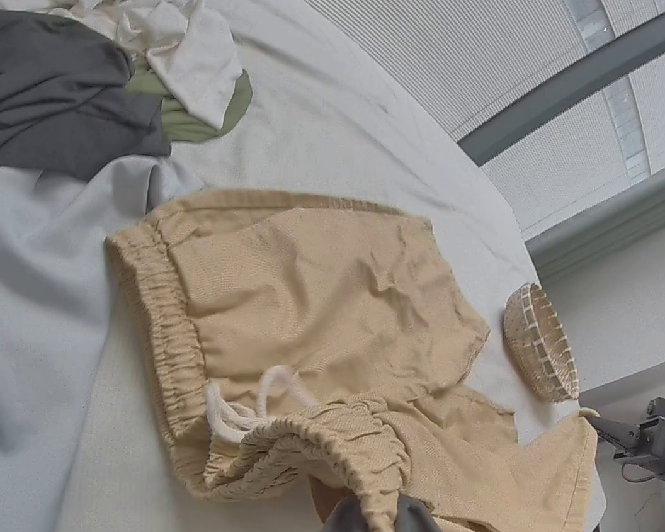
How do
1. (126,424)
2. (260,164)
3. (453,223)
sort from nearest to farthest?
(126,424) → (260,164) → (453,223)

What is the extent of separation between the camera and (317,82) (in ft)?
1.780

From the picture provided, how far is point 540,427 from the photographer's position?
1.615ft

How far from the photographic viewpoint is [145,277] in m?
0.186

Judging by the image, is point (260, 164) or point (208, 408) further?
point (260, 164)

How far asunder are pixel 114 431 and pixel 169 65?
1.005ft

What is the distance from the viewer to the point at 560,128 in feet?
4.024

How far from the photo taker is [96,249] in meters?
0.179

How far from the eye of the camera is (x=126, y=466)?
13.9cm

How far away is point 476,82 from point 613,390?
6.231 ft

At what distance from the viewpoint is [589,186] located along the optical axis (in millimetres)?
1432

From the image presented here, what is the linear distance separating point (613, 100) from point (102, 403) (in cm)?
185.3

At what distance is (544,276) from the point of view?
5.835 feet

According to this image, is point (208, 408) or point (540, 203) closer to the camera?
point (208, 408)

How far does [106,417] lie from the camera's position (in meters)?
0.148

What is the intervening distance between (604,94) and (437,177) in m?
1.124

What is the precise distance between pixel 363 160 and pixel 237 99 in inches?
8.70

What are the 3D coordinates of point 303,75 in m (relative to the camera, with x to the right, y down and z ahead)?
(-0.053, -0.320, 0.523)

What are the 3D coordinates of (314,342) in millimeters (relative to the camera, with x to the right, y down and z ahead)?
(-15, 58, 248)

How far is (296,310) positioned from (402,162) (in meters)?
0.469

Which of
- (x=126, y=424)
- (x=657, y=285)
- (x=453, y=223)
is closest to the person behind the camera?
(x=126, y=424)

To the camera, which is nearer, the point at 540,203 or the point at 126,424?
the point at 126,424

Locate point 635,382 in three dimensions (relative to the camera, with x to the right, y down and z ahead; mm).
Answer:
(1825, 628, 1371)
